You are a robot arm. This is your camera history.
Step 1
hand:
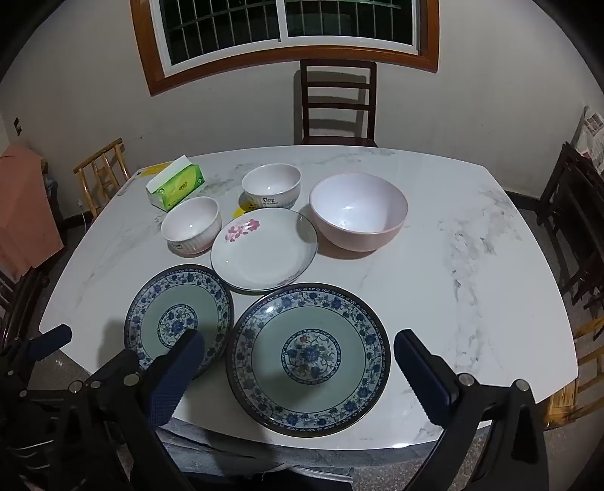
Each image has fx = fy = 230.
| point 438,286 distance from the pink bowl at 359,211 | 193mm |
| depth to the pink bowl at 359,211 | 407mm |
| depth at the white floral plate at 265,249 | 386mm |
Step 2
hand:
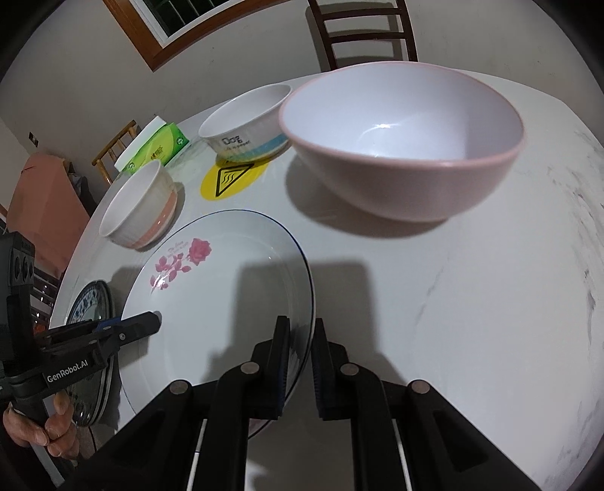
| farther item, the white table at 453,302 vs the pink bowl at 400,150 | the pink bowl |
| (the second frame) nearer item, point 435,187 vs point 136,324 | point 435,187 |
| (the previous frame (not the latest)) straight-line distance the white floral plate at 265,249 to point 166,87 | 1222mm |
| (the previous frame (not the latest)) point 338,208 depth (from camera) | 401mm |
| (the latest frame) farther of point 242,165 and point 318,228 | point 242,165 |
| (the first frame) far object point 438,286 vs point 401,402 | point 438,286 |
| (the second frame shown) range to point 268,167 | 232mm |
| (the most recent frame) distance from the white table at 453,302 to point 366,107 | 158mm |
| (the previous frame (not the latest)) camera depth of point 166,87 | 844mm |
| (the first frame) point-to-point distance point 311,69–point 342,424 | 1247mm |
